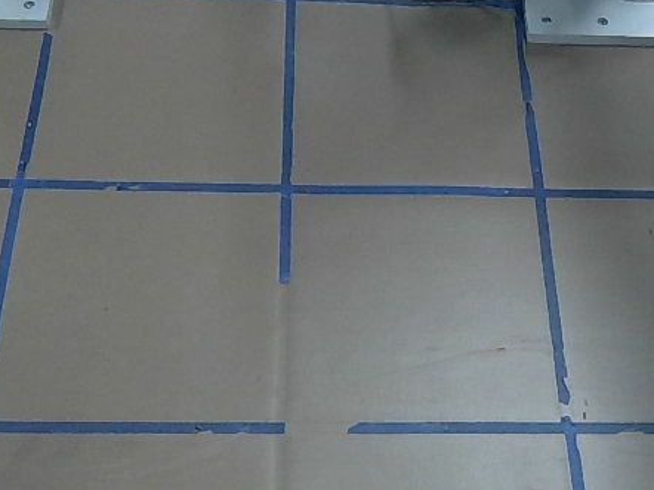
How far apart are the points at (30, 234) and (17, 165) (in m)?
0.080
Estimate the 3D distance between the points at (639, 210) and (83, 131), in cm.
53.7
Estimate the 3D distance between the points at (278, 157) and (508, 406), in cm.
32.5
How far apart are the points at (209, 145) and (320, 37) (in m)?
0.178
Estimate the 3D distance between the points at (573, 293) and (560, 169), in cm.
13.5
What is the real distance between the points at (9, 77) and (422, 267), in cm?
45.7
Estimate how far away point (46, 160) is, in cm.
98.0
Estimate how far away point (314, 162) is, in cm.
98.7
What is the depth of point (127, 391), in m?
0.865
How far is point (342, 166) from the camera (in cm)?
98.7
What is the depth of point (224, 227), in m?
0.949
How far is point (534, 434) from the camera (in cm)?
86.3
